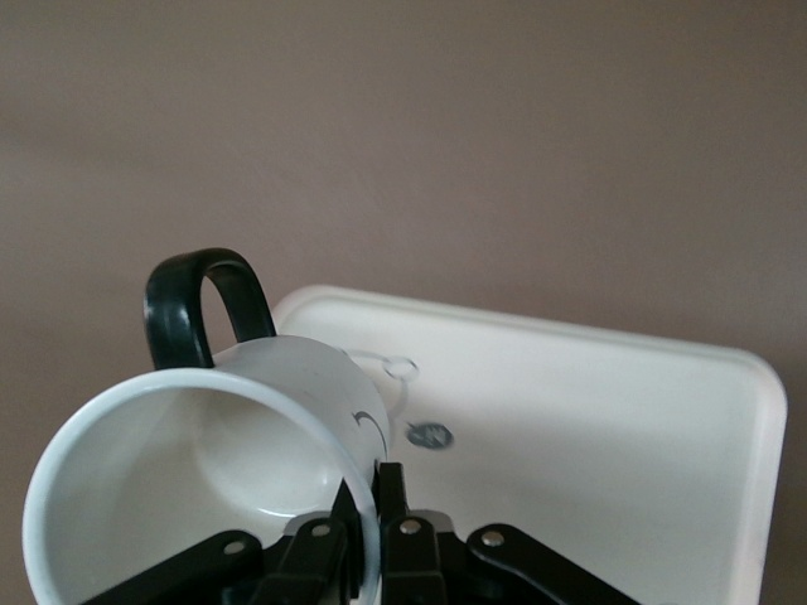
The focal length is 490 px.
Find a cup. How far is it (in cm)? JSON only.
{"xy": [245, 437], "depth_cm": 19.3}
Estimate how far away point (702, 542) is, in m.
0.29
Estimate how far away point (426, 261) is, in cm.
29.7
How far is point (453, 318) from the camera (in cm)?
29.5
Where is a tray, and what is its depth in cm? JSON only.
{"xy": [628, 448], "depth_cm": 29.2}
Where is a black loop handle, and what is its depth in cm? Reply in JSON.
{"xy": [172, 305], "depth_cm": 12.7}
